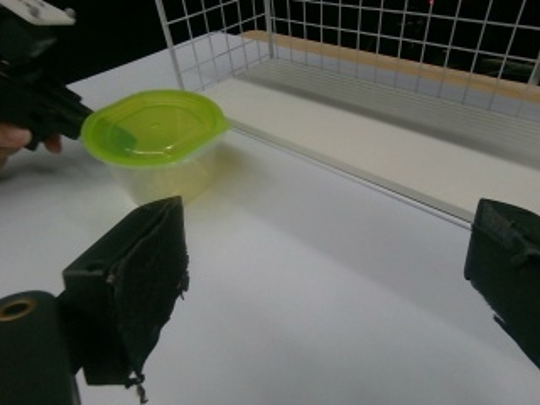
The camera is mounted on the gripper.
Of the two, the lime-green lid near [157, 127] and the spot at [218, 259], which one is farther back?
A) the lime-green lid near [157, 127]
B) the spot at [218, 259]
A

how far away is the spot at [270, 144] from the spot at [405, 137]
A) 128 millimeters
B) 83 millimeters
A

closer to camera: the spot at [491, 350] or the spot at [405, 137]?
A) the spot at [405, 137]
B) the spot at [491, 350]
B

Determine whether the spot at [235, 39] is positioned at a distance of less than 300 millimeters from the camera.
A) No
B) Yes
A

